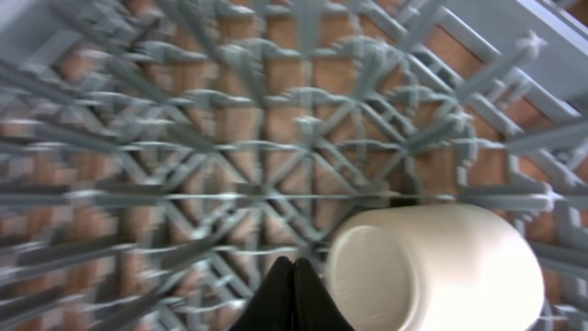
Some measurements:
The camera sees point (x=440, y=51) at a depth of 9.3 inches.
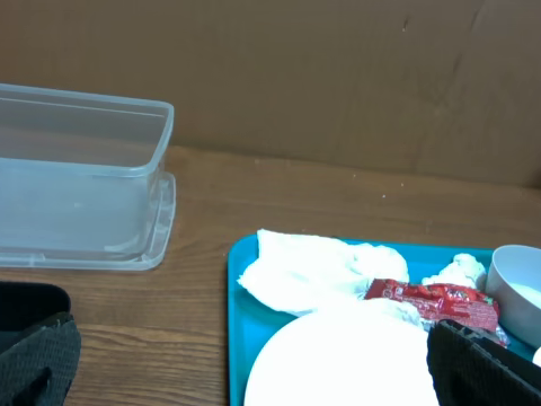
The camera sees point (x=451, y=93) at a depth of 23.2 inches.
